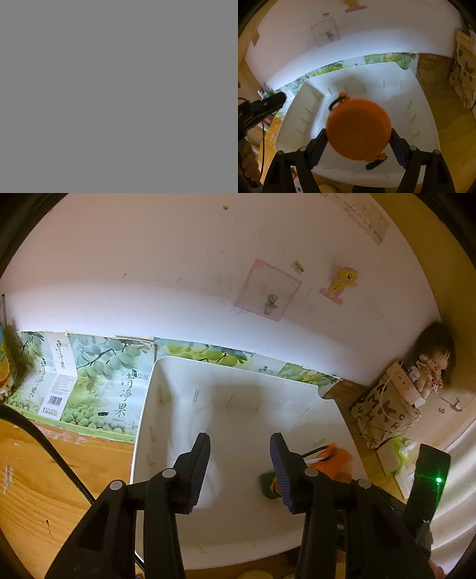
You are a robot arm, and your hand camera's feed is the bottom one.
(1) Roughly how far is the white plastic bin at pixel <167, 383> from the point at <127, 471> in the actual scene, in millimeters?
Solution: ~142 mm
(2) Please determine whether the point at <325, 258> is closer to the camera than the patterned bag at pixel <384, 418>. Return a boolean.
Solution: true
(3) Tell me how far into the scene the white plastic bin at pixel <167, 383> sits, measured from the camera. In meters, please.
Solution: ~0.258 m
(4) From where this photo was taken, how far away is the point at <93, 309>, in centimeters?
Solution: ~16.8 cm
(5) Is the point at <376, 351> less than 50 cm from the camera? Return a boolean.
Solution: true
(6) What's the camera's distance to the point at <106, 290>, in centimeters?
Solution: ~15.7 cm
